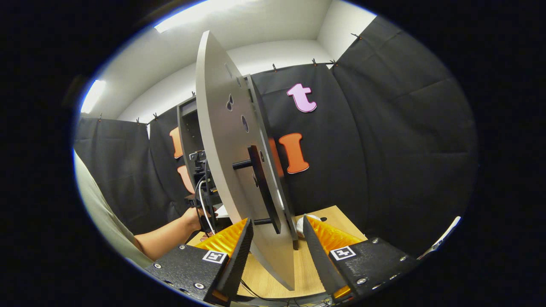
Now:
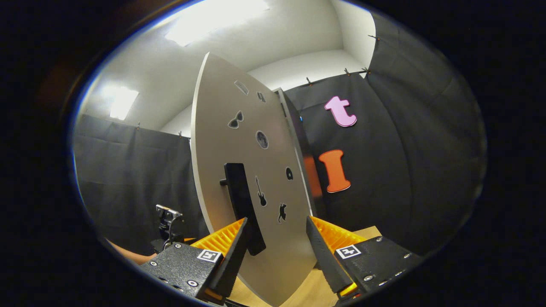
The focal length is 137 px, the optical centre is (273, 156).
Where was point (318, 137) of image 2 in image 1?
[278, 121]
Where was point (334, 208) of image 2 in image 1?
[294, 188]
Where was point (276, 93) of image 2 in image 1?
[244, 78]
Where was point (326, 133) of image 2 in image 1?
[286, 117]
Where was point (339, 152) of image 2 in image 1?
[298, 136]
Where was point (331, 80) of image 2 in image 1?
[297, 68]
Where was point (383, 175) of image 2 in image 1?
[340, 158]
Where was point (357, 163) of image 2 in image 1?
[314, 147]
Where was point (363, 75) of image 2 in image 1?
[330, 66]
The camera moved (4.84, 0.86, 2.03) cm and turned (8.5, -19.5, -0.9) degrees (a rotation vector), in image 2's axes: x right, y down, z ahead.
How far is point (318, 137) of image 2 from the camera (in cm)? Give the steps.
Same point in image 1: (278, 121)
Lens distortion: too large to triangulate
Depth by eye ≈ 87.6 cm
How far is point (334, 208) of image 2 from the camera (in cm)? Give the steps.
Same point in image 1: (294, 188)
Lens distortion: too large to triangulate
Depth by eye ≈ 76.9 cm
